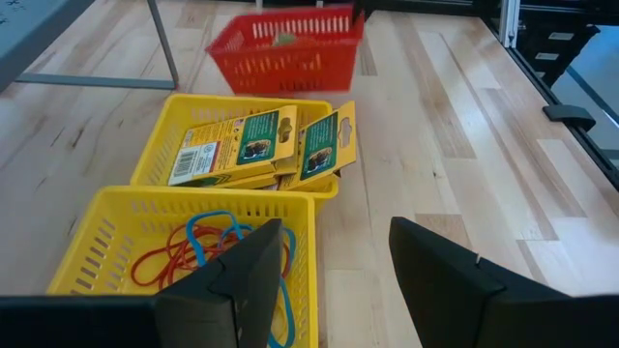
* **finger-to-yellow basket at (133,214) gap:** 7.5 inches
